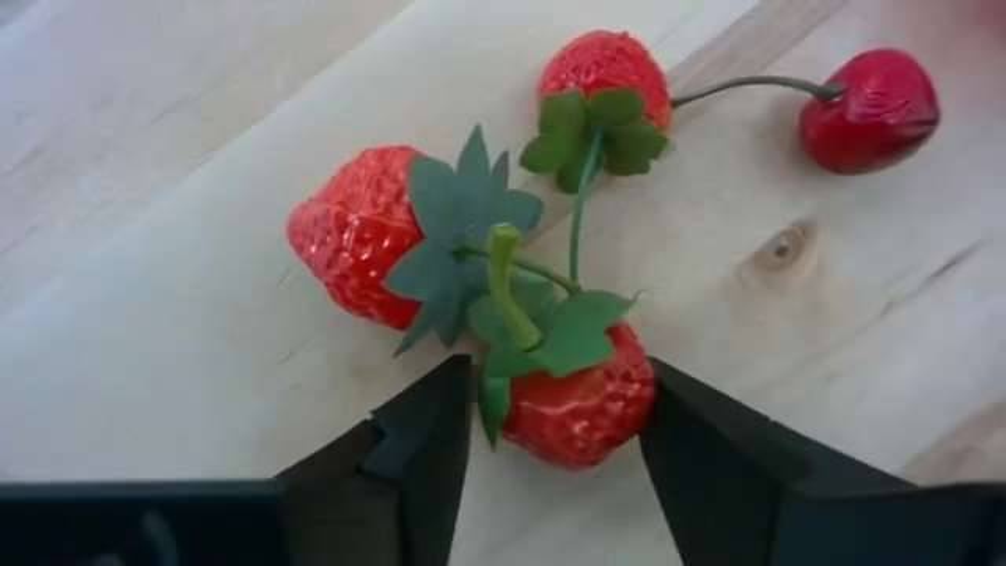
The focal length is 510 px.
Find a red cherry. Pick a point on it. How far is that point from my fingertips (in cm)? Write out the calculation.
Where the fingertips would meet: pixel (554, 377), depth ≈ 11.0 cm
Red cherry: pixel (873, 109), depth ≈ 9.7 cm
Forward = object depth - fingertip depth = 9.7 - 11.0 = -1.3 cm
Right of the fingertips ≈ 6.0 cm
Down from the fingertips ≈ -5.4 cm
Total distance = √(forward² + right² + down²) = √((-1.3)² + 6.0² + (-5.4)²) = 8.2 cm
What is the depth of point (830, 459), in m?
0.063
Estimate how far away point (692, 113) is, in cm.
11.3
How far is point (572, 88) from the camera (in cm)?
9.3
